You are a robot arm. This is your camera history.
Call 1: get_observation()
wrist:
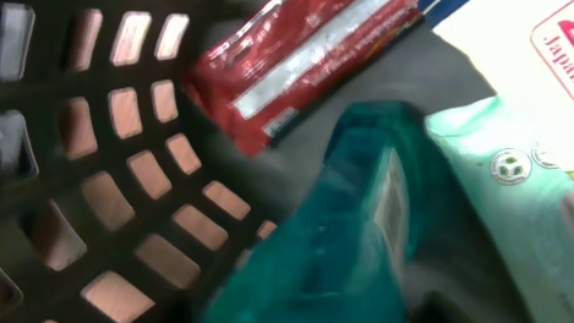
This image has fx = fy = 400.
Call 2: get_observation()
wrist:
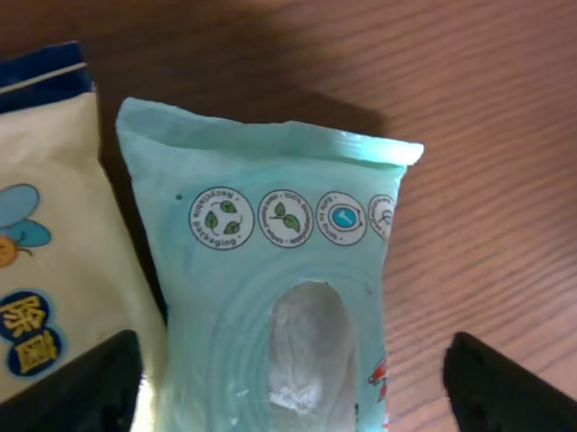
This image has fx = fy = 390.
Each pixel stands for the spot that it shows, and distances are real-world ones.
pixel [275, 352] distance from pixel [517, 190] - 118 millimetres
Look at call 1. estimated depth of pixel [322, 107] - 181 millimetres
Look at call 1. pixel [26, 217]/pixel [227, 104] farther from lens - pixel [227, 104]
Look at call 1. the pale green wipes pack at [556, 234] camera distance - 145 millimetres
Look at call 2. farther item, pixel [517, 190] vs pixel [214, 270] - pixel [517, 190]
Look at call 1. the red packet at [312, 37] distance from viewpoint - 157 millimetres
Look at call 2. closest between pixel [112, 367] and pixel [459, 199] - pixel [112, 367]
